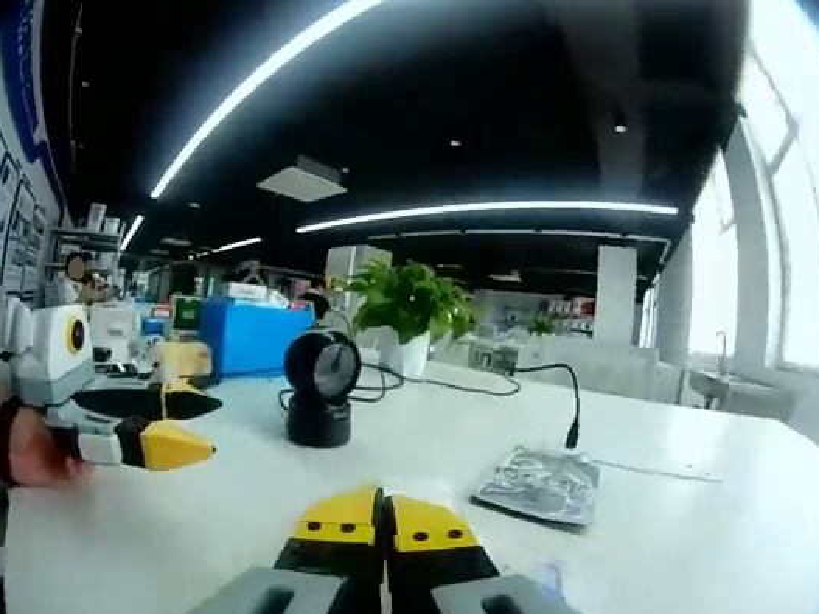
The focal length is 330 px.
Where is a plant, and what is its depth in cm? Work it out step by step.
Location: (414, 300)
Edges: (362, 300), (469, 304)
Size in the image = √((469 − 362)² + (304 − 300)²) = 107 px
Real size ≈ 28.3 cm
Depth = focal length × real size / size in the image = 330 × 28.3 / 107 = 87.3 cm
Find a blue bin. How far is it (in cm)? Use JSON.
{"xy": [247, 338], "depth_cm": 61.1}
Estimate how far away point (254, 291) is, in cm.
60.8
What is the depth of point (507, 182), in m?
3.479
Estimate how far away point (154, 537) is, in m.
0.146
